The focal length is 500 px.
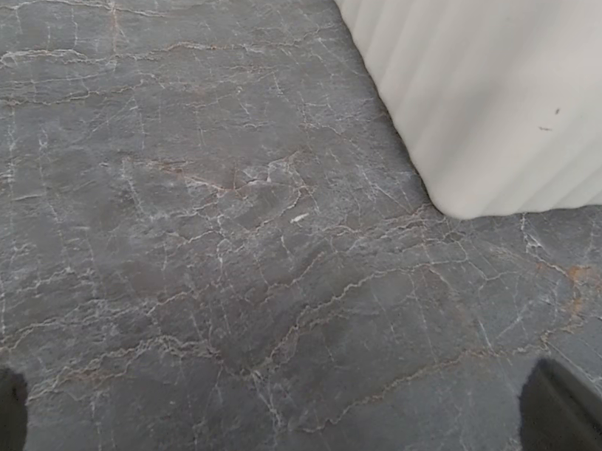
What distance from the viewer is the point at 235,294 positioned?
200 millimetres

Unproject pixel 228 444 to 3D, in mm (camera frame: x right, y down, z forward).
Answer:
(-24, 64, 175)

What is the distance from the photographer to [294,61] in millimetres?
274

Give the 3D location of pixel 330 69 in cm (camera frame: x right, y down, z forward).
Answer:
(1.7, -8.4, 27.7)

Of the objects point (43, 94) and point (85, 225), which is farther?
point (43, 94)

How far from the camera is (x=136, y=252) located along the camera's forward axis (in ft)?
0.648

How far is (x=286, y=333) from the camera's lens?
198mm

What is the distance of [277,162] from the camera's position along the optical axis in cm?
23.5

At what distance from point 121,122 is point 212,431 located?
0.429 ft

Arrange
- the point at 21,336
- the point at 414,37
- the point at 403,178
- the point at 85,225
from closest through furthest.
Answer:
the point at 21,336 → the point at 85,225 → the point at 414,37 → the point at 403,178

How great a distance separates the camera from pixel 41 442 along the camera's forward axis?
0.529 ft

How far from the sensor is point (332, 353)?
7.81 inches

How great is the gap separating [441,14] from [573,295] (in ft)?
0.431

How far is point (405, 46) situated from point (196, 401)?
167 mm

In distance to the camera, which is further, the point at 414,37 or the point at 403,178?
the point at 403,178

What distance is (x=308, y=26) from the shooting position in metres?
0.292

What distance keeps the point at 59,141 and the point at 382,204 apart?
15.0 centimetres
